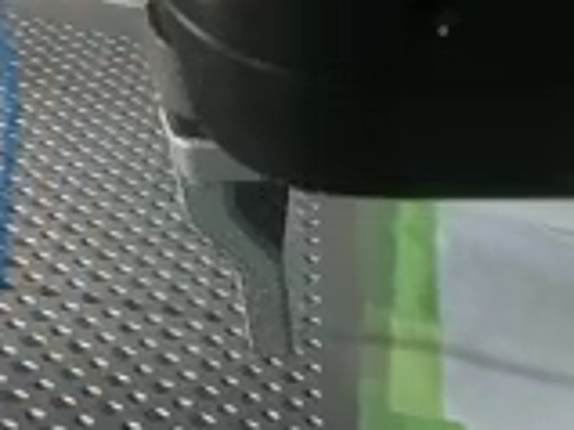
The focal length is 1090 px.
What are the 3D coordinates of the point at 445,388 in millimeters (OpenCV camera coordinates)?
(79, 87, 541)

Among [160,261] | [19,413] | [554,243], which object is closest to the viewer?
[19,413]

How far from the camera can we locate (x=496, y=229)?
27.58 inches

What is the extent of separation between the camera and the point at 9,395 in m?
0.48

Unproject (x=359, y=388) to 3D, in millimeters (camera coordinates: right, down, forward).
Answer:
(35, 84, 528)

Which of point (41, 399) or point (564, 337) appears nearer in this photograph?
point (41, 399)

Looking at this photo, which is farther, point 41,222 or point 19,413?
point 41,222

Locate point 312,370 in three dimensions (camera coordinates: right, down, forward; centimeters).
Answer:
(1.2, 7.6, 53.4)

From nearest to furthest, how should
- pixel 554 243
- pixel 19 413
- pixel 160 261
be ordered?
pixel 19 413 → pixel 160 261 → pixel 554 243

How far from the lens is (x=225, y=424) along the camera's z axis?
19.29 inches

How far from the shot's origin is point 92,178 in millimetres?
654

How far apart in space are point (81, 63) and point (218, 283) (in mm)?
269

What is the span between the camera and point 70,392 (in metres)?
0.49

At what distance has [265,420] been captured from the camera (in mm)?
496

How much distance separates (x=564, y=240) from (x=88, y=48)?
14.27 inches

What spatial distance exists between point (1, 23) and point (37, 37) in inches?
1.10

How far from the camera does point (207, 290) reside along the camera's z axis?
0.58 metres

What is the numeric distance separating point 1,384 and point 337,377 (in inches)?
6.04

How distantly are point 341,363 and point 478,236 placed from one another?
182 mm

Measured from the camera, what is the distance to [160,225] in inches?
24.54

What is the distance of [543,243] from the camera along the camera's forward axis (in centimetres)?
70.2

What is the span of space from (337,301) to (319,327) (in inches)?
1.11
